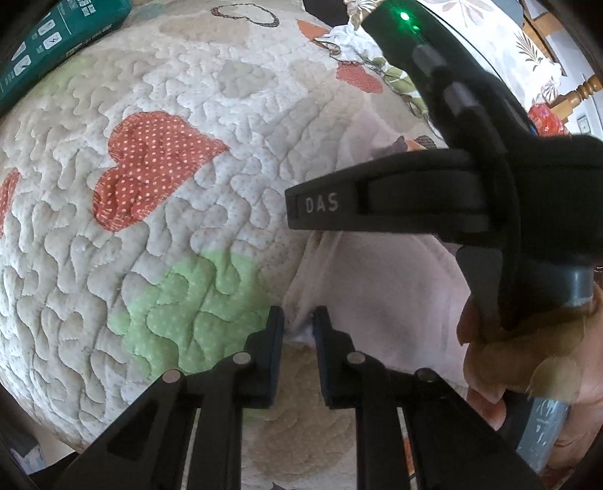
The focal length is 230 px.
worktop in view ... no
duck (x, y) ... not in this picture
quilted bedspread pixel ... [180, 233]
